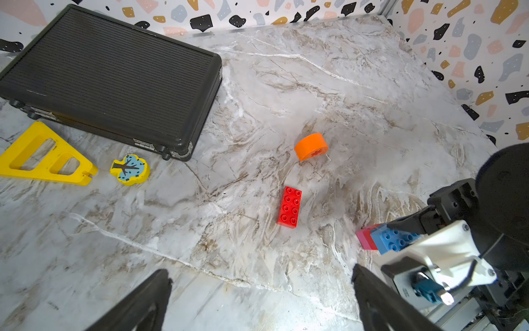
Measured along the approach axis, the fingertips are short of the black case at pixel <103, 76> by 0.283 metres.
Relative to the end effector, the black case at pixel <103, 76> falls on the left.
